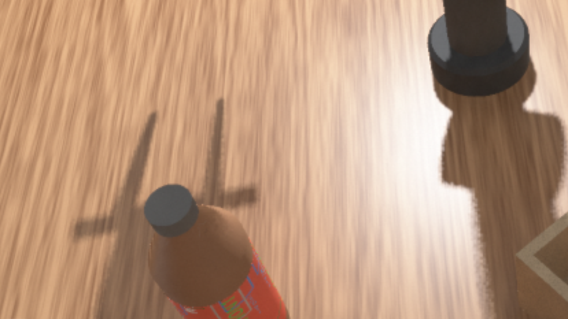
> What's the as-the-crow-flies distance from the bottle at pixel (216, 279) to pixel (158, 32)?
403 mm
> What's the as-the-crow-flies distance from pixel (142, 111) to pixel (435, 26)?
284 mm
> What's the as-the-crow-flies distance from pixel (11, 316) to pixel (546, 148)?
456 mm
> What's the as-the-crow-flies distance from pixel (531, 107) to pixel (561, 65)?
52 mm
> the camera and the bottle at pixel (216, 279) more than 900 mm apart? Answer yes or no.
no
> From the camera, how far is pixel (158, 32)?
880 mm
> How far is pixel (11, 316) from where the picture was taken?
721 mm
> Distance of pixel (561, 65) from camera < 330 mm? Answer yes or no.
no
